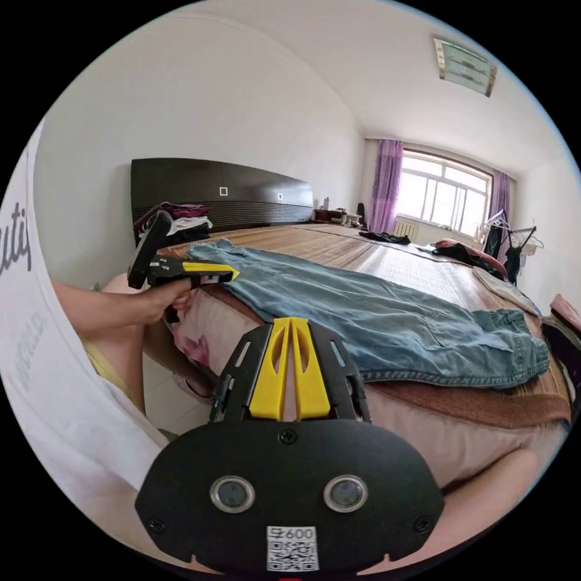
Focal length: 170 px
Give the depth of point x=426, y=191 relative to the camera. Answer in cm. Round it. About 379 centimetres from the camera.
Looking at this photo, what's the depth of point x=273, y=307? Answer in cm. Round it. It's 39 centimetres away.
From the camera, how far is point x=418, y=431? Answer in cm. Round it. Roughly 16 centimetres from the viewpoint.
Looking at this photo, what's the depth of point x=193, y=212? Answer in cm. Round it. Around 106 centimetres.
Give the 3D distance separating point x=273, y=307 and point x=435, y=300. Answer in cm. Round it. Looks like 50 centimetres.
